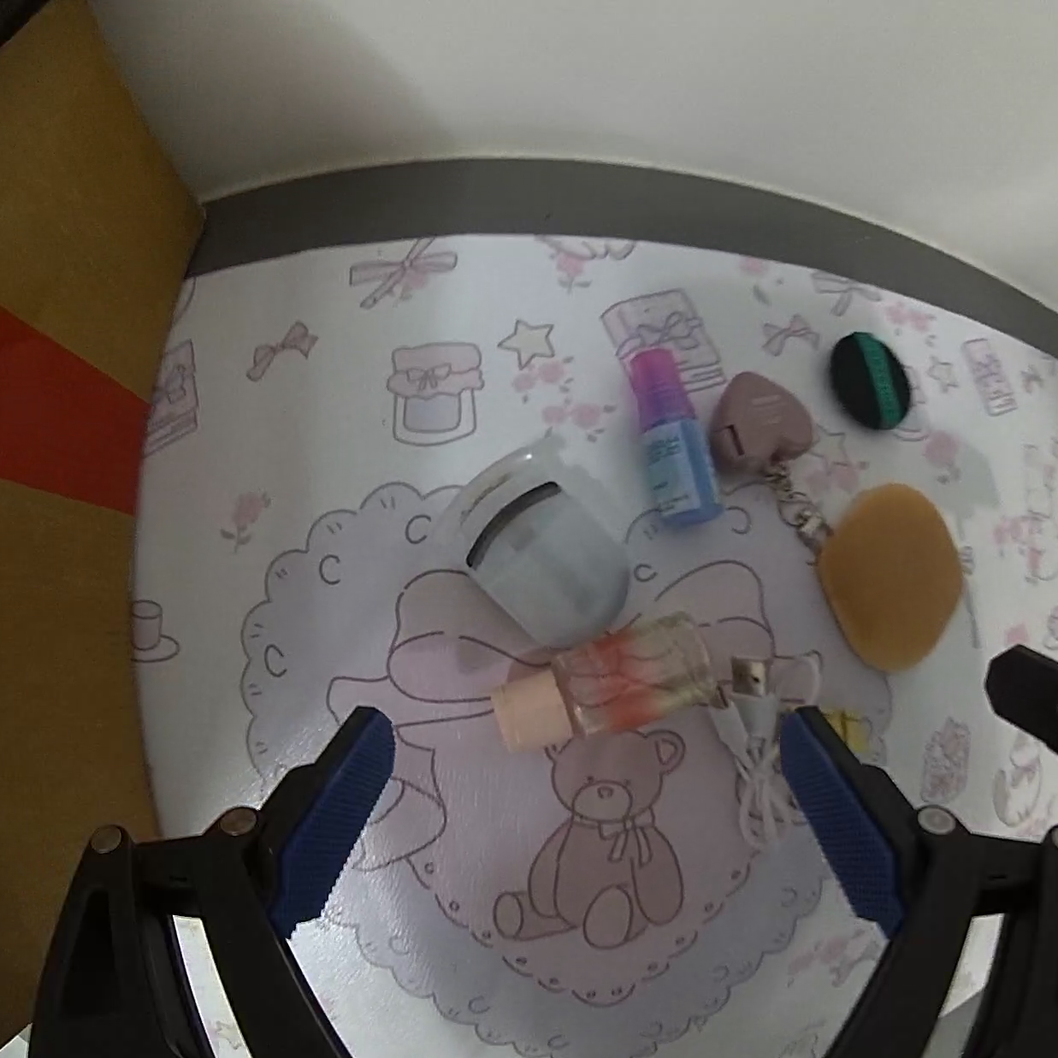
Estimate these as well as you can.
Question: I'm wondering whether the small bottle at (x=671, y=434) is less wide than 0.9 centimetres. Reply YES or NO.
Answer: NO

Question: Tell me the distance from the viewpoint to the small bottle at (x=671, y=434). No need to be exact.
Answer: 16 centimetres

